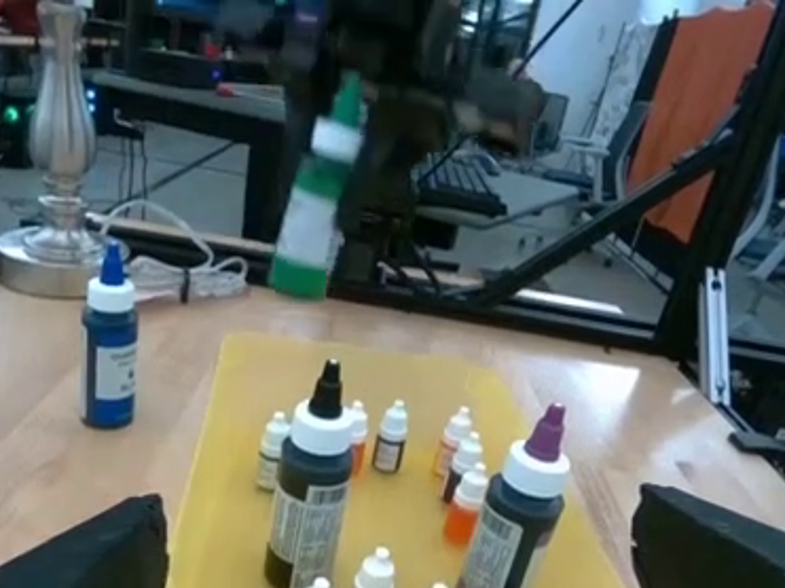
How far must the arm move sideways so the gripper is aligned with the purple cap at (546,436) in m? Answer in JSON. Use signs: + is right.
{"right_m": 0.079}
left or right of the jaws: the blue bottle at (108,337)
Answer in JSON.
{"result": "left"}
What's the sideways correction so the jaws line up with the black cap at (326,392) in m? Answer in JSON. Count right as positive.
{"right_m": -0.013}
